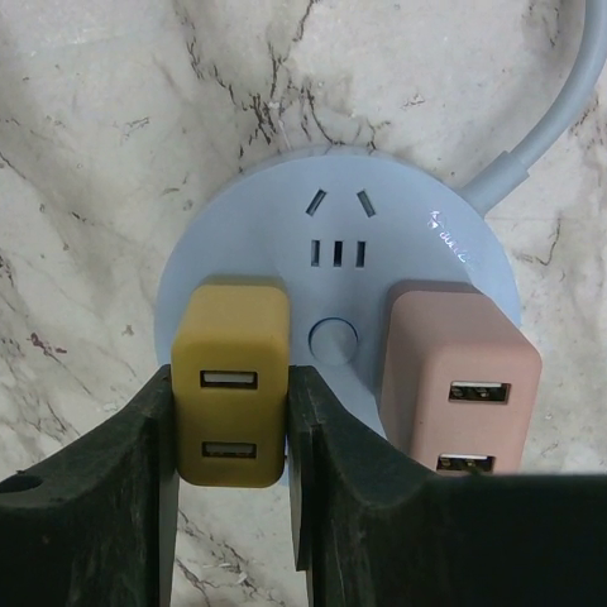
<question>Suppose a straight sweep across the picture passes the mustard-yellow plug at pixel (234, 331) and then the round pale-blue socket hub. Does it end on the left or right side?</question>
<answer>right</answer>
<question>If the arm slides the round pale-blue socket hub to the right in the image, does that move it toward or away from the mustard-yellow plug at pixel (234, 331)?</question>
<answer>away from</answer>
